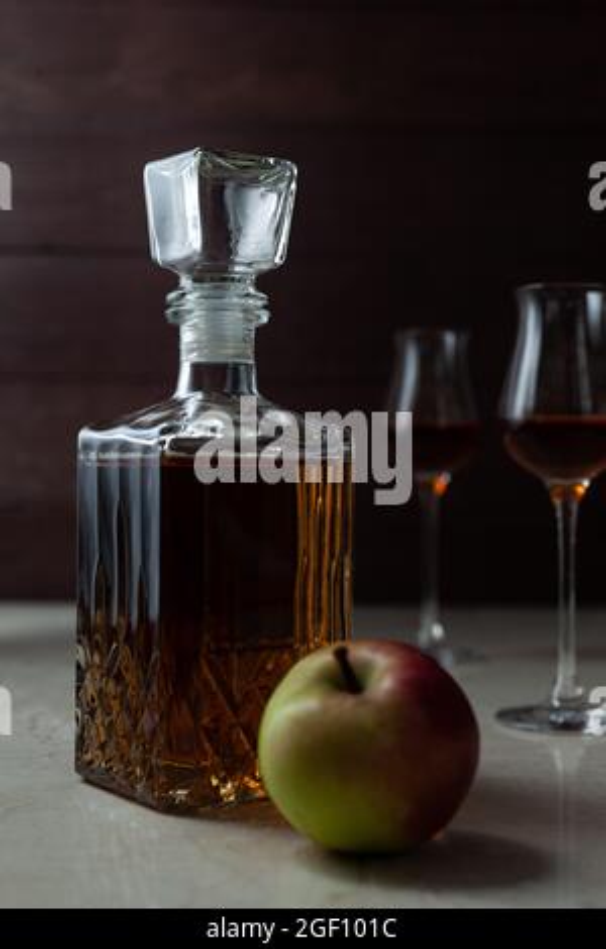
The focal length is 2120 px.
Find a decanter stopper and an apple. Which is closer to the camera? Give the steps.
Decanter stopper: at (219, 213), depth ~ 74.2 cm
Apple: at (368, 746), depth ~ 65.8 cm
Compare the depths: 65.8 < 74.2
Closer to the camera: apple
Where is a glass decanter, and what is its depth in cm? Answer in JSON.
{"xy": [192, 538], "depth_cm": 72.6}
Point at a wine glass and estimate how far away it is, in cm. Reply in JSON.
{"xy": [433, 449], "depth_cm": 120.3}
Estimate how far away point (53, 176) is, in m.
1.43
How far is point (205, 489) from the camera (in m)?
0.73
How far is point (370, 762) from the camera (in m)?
0.66
